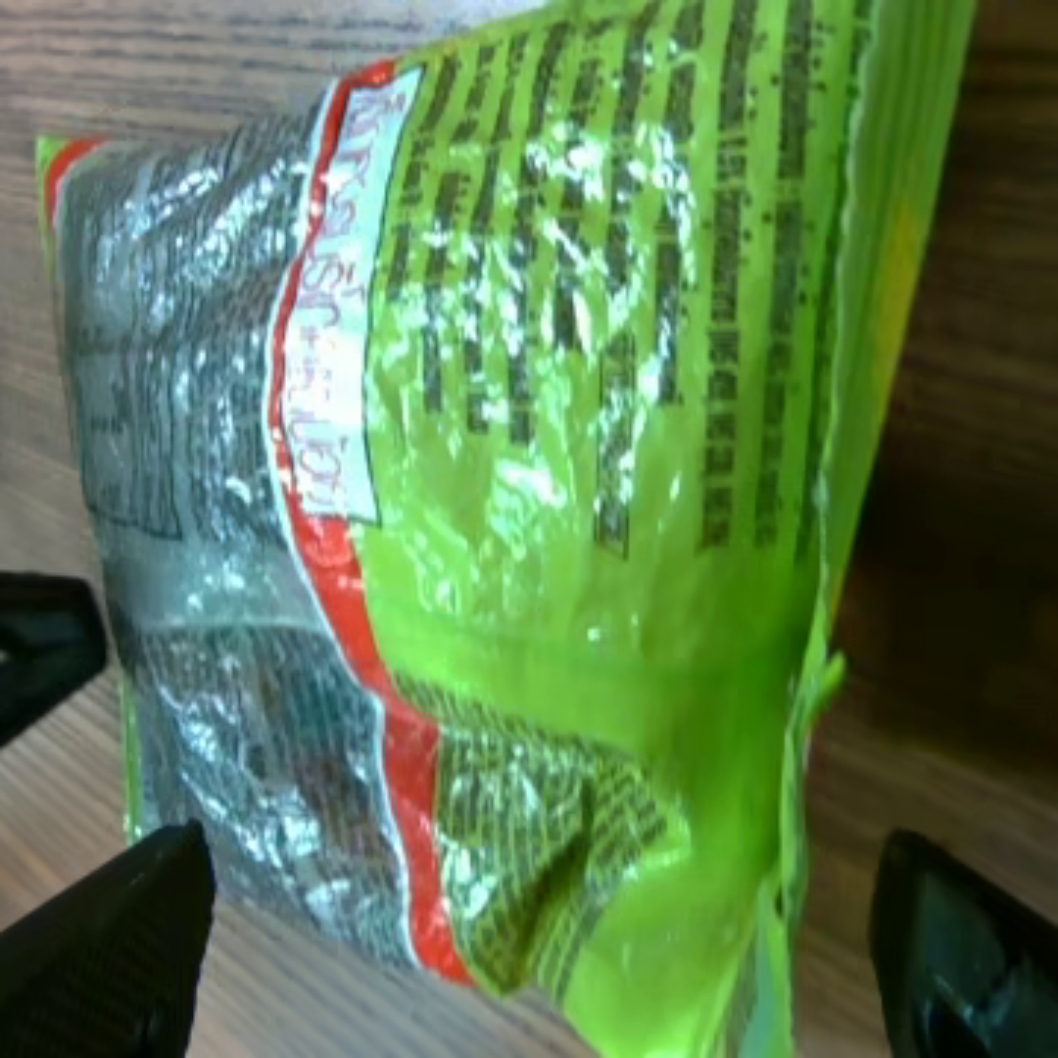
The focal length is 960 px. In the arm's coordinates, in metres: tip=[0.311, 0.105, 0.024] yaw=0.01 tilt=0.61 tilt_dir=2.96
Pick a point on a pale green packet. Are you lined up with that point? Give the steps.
Pale green packet: pixel (486, 312)
Going straight down, the gripper lands at: (556, 859)
Error right in the image ≈ -0.005 m
Error up in the image ≈ 0.055 m
Image right, in the arm's axes = (cos(yaw), sin(yaw)) = (cos(0.01), sin(0.01)) = (1.000, 0.010)
Image up, in the arm's axes = (-sin(yaw), cos(yaw)) = (-0.010, 1.000)
Move = error right × image right + error up × image up = -0.005 × (1.000, 0.010) + 0.055 × (-0.010, 1.000) = (-0.006, 0.055) m
Goal = tip + move = (0.311, 0.105) + (-0.006, 0.055) = (0.305, 0.160) m
Distance to move = √((-0.006)² + 0.055²) = 0.055 m
Lined up (within 0.02 m)? 0.055 ≥ 0.02, so no
